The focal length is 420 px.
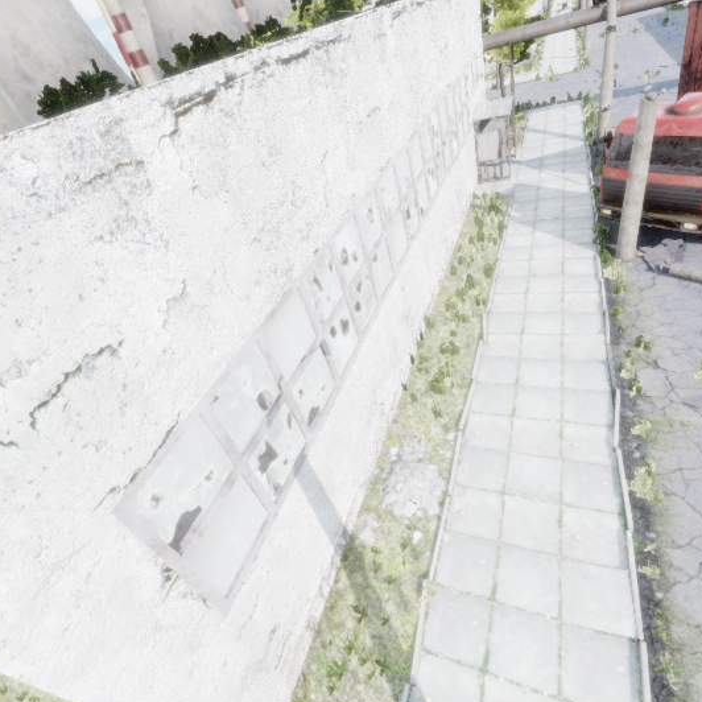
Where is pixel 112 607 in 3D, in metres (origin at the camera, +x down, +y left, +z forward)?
(2.36, 2.20, 3.97)

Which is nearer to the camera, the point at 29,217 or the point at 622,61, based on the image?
the point at 29,217

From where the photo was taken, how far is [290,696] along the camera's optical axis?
6.92 metres

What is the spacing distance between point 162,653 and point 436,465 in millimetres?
6257

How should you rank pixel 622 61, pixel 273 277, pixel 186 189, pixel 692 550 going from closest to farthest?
pixel 186 189
pixel 273 277
pixel 692 550
pixel 622 61

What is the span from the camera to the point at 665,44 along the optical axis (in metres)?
32.0

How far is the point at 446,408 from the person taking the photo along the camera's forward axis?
34.6 feet

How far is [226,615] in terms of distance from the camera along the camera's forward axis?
5.44 meters

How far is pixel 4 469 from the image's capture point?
10.2 feet

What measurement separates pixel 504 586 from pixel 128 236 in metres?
7.69

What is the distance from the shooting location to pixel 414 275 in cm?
1196

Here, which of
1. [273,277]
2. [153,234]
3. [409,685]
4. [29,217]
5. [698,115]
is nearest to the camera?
[29,217]

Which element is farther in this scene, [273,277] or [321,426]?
[321,426]

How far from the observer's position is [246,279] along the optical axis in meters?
5.41

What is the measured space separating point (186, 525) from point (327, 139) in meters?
8.75

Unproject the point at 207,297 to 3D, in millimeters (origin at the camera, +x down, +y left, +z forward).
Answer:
(-625, 1648, 4824)

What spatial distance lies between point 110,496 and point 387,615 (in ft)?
18.3

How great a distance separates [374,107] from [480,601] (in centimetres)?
968

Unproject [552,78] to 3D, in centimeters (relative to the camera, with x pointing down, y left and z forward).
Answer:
(-2125, -1565, 3224)

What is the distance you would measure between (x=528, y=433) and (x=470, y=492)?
195 centimetres

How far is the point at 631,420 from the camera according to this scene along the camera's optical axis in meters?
9.03

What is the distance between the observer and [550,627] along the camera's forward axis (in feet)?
22.1

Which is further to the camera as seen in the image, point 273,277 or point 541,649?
point 541,649
